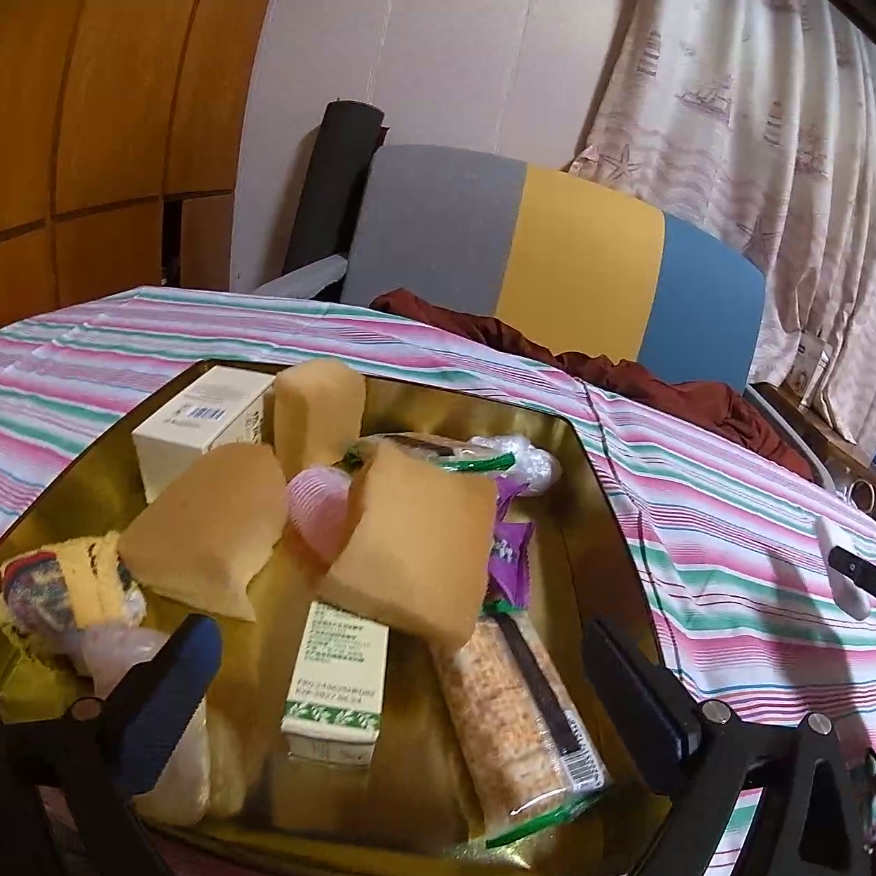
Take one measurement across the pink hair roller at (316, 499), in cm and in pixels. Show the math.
Physical span ≈ 4.4 cm
Endpoints: (310, 548), (321, 466)
Span in pixels = √((321 - 310)² + (548 - 466)²) = 83 px
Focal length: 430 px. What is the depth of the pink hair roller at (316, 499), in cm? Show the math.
Distance = focal length · physical span / span in pixels = 430 · 4.4 / 83 = 22.8 cm
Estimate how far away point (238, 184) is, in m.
1.081
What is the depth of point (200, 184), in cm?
90.1
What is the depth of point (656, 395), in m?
0.508
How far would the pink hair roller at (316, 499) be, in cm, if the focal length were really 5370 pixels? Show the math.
Distance = focal length · physical span / span in pixels = 5370 · 4.4 / 83 = 284.7 cm
